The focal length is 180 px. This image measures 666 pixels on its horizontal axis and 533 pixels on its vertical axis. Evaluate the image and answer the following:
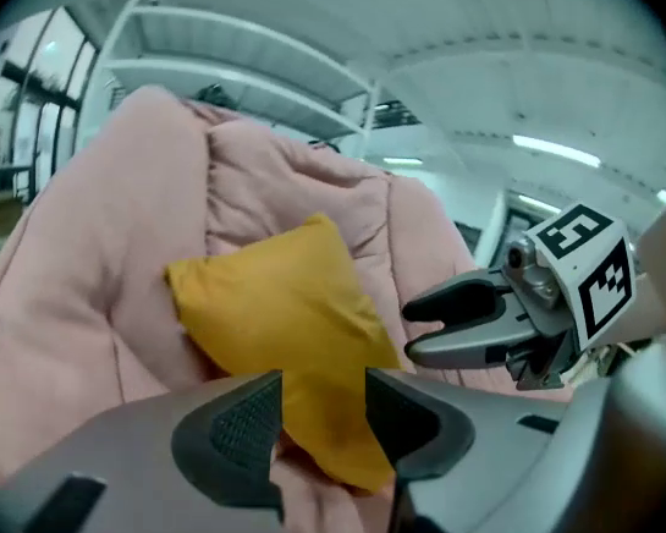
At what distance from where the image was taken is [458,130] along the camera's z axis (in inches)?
107.20

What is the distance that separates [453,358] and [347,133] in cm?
188.6

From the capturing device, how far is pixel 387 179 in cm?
41.1

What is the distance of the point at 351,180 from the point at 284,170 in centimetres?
12.7

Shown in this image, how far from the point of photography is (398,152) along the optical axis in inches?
177.86

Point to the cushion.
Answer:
(285, 316)

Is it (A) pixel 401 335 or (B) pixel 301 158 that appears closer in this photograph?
(B) pixel 301 158

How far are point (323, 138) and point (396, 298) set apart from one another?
200.9 centimetres

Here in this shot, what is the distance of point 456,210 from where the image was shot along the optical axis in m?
3.93

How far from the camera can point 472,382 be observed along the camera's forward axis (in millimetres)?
236

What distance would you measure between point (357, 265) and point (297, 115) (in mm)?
1595

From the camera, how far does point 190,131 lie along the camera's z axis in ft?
0.55

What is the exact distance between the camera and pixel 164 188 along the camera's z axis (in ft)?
0.42

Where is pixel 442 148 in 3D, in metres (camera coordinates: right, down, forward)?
(2.615, -2.840, 3.666)

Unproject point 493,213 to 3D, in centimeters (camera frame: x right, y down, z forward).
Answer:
(358.1, -123.4, 335.3)

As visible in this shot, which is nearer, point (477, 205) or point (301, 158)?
point (301, 158)

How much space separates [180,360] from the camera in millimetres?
121
